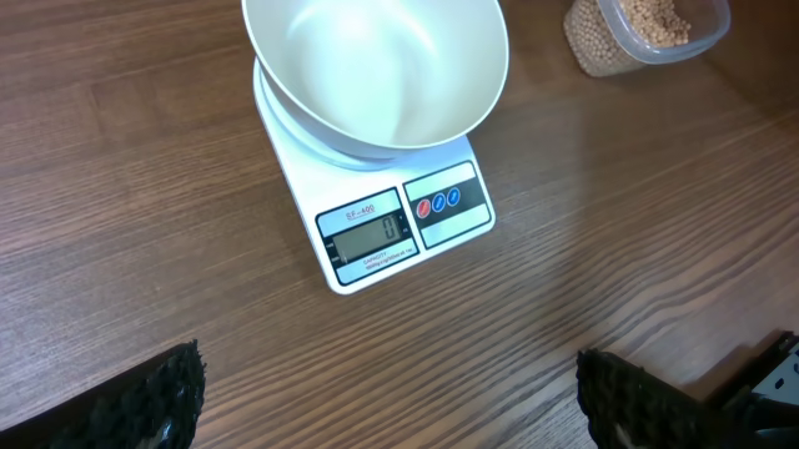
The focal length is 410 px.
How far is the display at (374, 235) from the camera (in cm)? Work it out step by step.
Actual size ≈ 5.0 cm
Edge pixels: (337, 251), (398, 225)
Apparent size = √((398 − 337)² + (251 − 225)²) = 66 px
Distance from the camera = focal length × actual size / apparent size = 410 × 5.0 / 66 = 31.1 cm
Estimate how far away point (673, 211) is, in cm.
43.5
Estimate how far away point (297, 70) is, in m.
0.280
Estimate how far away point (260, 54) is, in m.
0.208
